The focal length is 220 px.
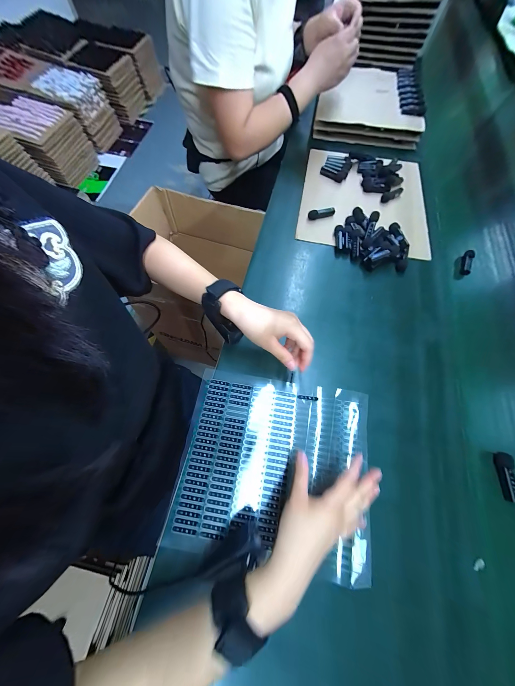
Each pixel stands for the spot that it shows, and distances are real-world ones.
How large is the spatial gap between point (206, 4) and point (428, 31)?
84.4 cm

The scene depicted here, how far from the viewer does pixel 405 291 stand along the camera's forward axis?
44.3 centimetres

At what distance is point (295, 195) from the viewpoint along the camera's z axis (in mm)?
564

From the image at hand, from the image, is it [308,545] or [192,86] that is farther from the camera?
[192,86]

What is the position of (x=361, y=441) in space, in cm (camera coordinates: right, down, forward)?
(15.4, 14.6, 32.5)

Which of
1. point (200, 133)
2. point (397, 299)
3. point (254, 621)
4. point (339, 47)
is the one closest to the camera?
point (254, 621)

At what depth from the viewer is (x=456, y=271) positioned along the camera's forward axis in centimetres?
48.4

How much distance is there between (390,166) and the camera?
56.6cm

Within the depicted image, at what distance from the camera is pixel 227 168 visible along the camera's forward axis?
75.3 cm

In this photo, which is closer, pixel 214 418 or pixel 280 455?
pixel 214 418

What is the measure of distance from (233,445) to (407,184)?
2.389 ft

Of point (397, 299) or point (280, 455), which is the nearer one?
point (280, 455)

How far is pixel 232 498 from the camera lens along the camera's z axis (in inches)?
11.92

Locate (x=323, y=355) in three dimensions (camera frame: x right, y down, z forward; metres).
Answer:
(0.118, 0.023, 0.389)

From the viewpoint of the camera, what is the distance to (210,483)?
1.014 feet

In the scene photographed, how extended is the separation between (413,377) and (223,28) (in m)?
0.75

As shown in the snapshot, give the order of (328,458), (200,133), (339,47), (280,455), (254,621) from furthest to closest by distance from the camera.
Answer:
(200,133), (339,47), (280,455), (328,458), (254,621)

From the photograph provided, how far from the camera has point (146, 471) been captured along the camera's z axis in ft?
1.07

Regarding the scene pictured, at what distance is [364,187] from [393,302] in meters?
0.34

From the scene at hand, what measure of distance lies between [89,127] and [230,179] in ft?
5.80

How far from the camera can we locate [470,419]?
0.36 m

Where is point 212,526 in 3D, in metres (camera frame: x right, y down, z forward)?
(-0.059, 0.243, 0.290)

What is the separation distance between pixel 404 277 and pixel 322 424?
35.3 cm
